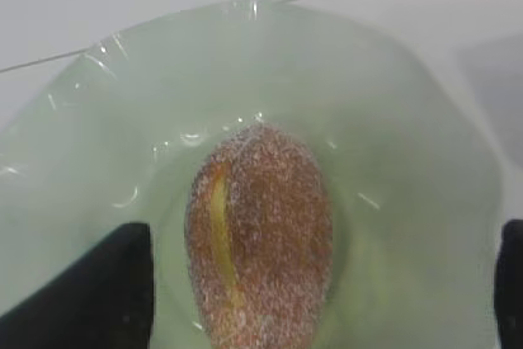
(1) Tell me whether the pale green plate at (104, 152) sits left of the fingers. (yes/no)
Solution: yes
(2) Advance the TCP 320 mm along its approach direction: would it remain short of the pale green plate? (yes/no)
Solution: no
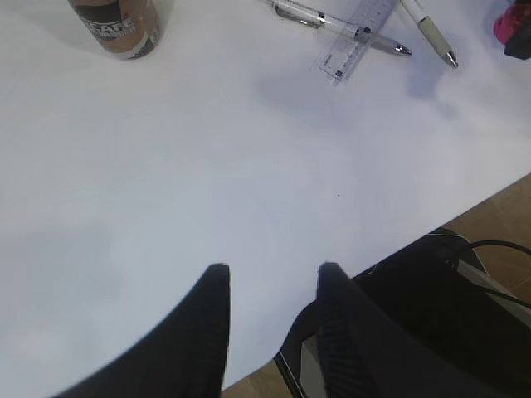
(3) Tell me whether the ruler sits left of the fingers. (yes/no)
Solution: no
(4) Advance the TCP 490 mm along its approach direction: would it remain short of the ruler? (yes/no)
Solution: no
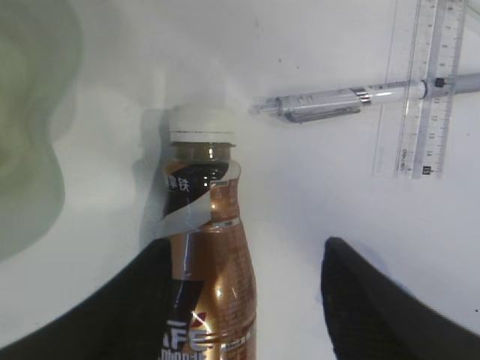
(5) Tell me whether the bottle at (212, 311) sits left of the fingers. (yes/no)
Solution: yes
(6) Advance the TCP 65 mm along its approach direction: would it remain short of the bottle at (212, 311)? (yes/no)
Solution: no
